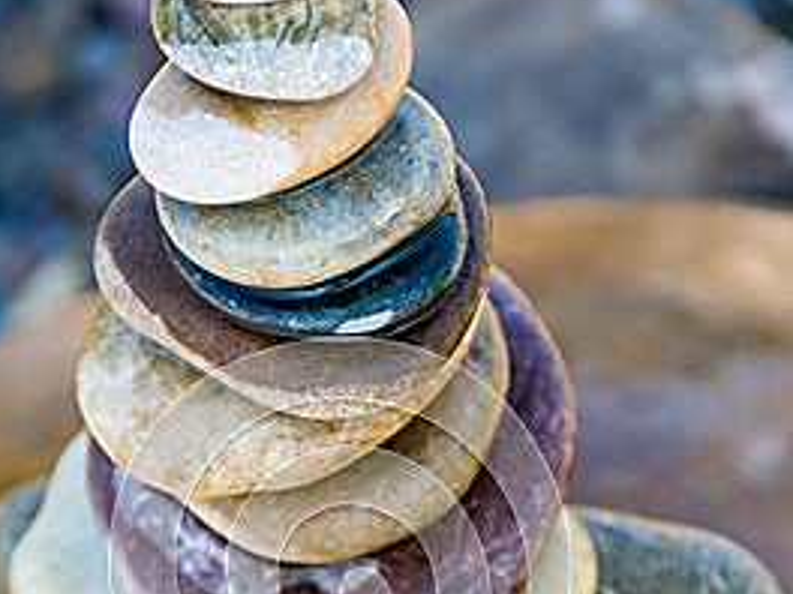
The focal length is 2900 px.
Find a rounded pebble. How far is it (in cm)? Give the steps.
Position in the image: (325, 211)
Edge pixels: (196, 262), (452, 160)
Apparent span = √((452 - 196)² + (262 - 160)²) = 276 px
Actual span ≈ 4.8 cm
Distance = focal length × actual span / apparent span = 2900 × 4.8 / 276 = 50.4 cm
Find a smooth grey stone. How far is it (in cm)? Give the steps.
Position in the image: (349, 292)
Edge pixels: (220, 310), (461, 265)
Apparent span = √((461 - 220)² + (310 - 265)²) = 245 px
Actual span ≈ 4.3 cm
Distance = focal length × actual span / apparent span = 2900 × 4.3 / 245 = 50.9 cm
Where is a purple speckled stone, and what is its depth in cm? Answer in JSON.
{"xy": [367, 592], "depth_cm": 54.4}
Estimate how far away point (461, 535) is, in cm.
54.6
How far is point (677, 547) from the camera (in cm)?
61.0
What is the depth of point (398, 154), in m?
0.513
